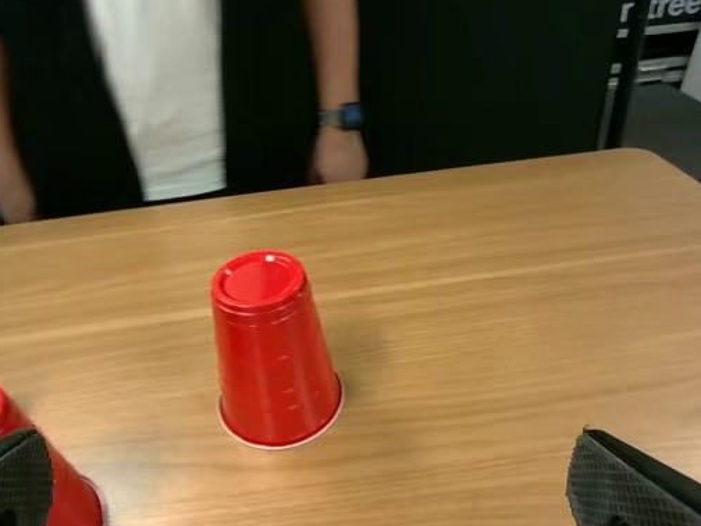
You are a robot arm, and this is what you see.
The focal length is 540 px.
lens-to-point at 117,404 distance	16 inches
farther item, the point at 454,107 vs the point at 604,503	the point at 454,107
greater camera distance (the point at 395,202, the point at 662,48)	the point at 662,48
